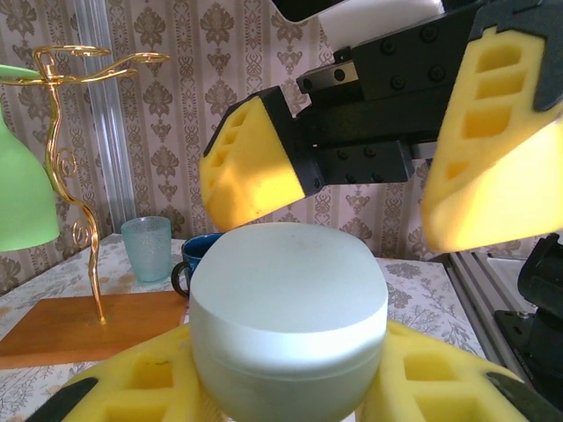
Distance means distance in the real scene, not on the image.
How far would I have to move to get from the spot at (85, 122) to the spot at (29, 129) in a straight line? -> ~5.2 inches.
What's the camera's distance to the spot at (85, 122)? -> ~27.8 inches.
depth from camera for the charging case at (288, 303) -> ~2.3 inches.
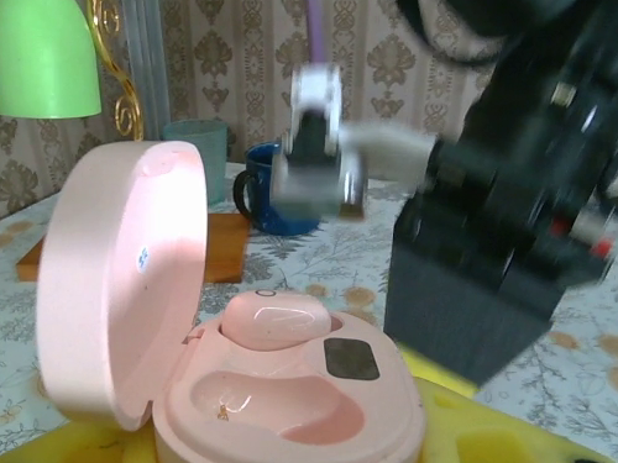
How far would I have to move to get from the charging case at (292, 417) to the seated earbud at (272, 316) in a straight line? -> ~0.9 inches.
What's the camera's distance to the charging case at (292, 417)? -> ~2.6 inches.
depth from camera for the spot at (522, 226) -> ~6.1 inches.
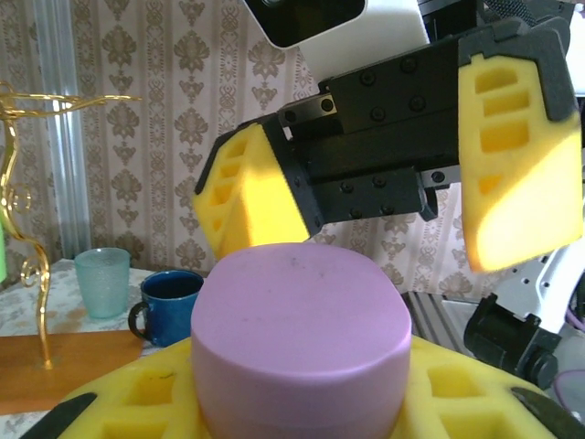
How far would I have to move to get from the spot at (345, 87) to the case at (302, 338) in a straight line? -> ~4.7 inches.
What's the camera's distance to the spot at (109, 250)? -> ~22.9 inches.
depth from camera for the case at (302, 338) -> ~2.1 inches.
